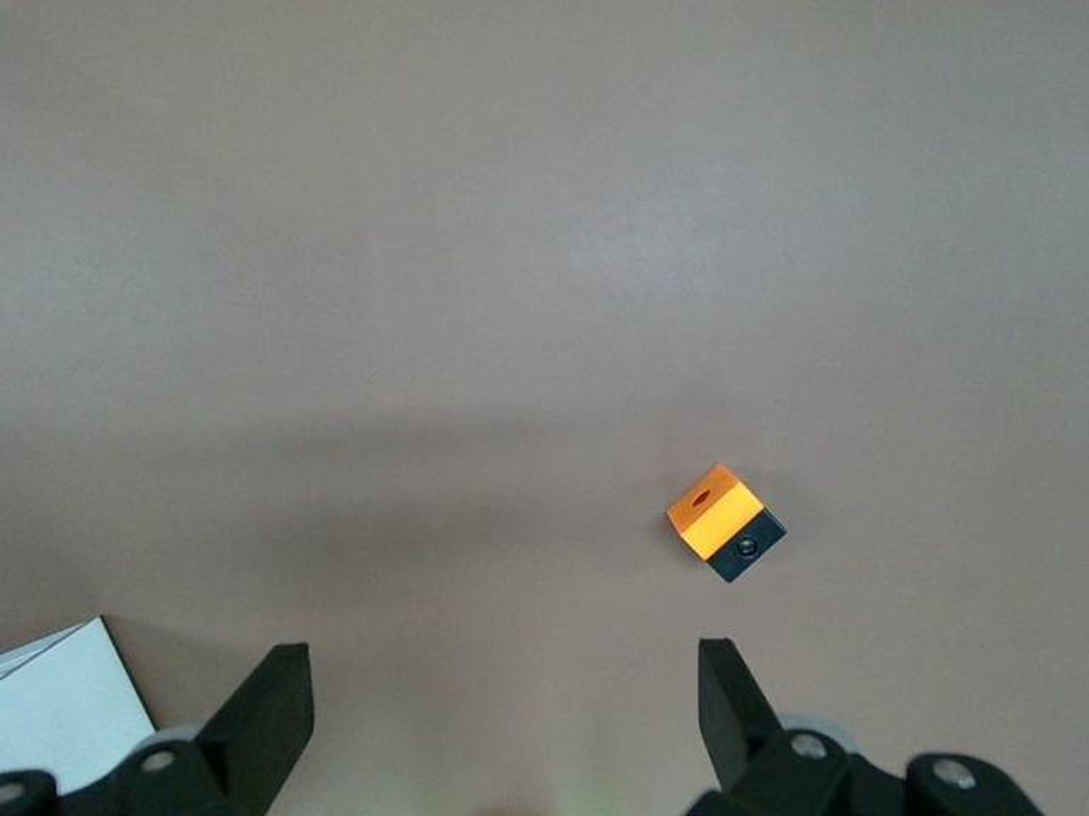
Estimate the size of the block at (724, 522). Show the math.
True span ≈ 8.7 cm
Edges: (693, 488), (757, 559)
Span in pixels = √((757 - 693)² + (559 - 488)²) = 96 px
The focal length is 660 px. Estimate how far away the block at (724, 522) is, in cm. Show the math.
Distance = focal length · true span / span in pixels = 660 · 8.7 / 96 = 59.8 cm
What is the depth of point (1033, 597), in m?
0.657
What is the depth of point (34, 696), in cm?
57.2
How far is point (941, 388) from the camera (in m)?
0.627
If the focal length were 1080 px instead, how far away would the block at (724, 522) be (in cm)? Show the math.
Distance = focal length · true span / span in pixels = 1080 · 8.7 / 96 = 97.9 cm
